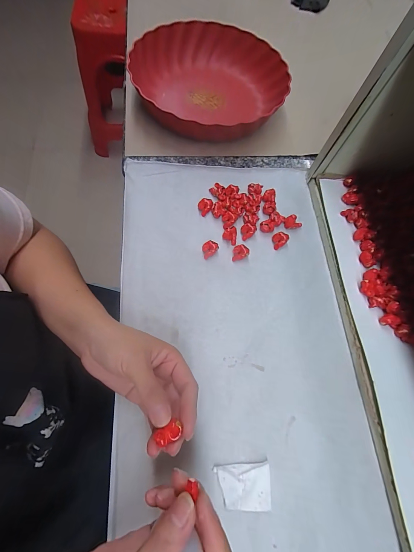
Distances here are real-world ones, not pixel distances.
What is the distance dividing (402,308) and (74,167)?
5.376 feet

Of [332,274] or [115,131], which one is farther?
[115,131]

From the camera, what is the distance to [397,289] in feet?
0.939

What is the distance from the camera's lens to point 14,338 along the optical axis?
0.202 metres

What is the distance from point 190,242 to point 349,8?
79.1 cm

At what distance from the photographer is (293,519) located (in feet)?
0.688

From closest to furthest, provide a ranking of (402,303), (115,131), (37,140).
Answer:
(402,303) → (115,131) → (37,140)

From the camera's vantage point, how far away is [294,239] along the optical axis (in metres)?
0.340

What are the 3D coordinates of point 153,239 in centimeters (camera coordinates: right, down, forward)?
(-7.2, -4.7, 31.5)

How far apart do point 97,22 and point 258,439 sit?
1393mm

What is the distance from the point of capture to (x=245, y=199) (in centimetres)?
34.3

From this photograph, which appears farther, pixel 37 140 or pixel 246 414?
pixel 37 140

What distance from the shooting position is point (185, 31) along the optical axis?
43.0 centimetres

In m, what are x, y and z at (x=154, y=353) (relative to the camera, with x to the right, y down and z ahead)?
(-0.047, 0.070, 0.204)

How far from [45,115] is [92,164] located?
30.8cm

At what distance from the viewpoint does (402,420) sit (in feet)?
0.809

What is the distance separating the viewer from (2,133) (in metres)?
1.348

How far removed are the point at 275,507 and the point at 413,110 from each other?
17.54 inches

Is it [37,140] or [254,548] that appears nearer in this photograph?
[254,548]

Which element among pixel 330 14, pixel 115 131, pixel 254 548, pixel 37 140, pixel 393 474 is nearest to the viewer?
pixel 254 548

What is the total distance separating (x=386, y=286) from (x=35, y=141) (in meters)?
1.764

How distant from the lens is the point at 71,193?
148.4 centimetres

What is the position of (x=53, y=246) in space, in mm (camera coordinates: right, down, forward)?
(-198, -36, 299)
